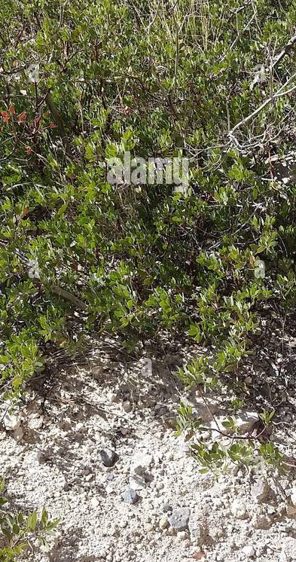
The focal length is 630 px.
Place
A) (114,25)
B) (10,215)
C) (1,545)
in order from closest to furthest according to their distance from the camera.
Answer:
1. (1,545)
2. (10,215)
3. (114,25)

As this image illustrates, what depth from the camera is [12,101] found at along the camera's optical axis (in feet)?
12.9

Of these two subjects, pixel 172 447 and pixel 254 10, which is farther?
pixel 254 10

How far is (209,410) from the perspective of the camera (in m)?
3.15

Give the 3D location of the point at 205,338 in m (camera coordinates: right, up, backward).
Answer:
(0.29, -0.28, -3.21)

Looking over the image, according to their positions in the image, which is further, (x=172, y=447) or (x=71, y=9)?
(x=71, y=9)

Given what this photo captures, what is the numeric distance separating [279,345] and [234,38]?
2.21m

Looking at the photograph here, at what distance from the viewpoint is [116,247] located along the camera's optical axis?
3.18m

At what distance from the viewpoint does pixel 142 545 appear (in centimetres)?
282

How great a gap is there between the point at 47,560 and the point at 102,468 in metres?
0.45

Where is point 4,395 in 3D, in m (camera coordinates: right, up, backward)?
(-0.66, -0.52, -3.00)

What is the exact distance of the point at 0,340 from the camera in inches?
130

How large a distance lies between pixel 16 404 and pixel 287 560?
4.75 ft

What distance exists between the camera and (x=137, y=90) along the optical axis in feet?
12.5

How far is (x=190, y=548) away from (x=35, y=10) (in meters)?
3.61

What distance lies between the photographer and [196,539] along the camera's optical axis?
9.24 ft

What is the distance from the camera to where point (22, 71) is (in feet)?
13.1

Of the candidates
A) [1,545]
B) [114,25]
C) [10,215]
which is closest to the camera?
[1,545]

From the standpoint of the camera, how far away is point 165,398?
128 inches

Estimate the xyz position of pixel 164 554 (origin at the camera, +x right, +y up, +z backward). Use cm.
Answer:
(7, -113, -279)

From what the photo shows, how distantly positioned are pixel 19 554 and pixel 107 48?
2.86 m

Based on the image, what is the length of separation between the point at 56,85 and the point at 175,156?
3.33 ft

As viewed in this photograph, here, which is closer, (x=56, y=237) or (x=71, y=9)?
(x=56, y=237)
